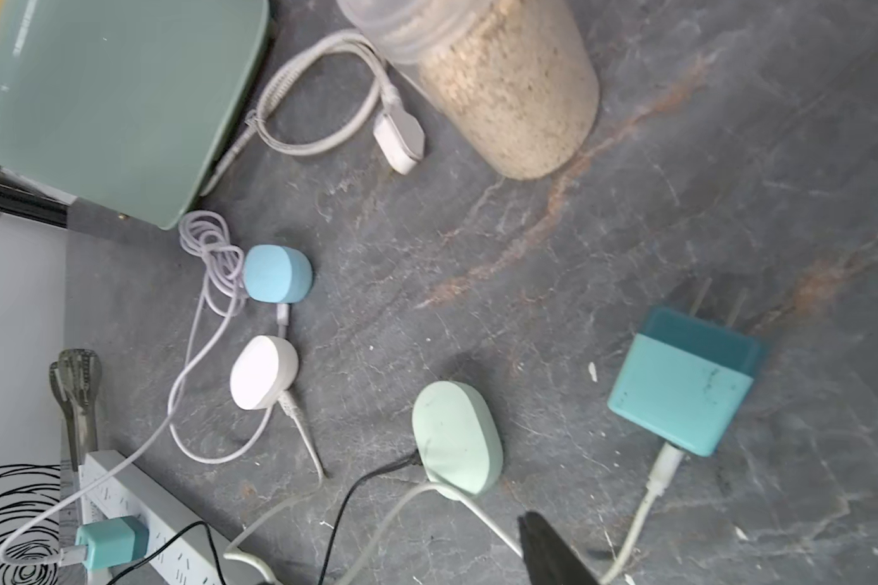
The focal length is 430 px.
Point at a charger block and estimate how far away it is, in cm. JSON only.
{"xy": [684, 383], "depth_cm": 17.7}
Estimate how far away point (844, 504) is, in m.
0.17
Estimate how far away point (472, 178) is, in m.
0.27
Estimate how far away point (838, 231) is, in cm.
18.5
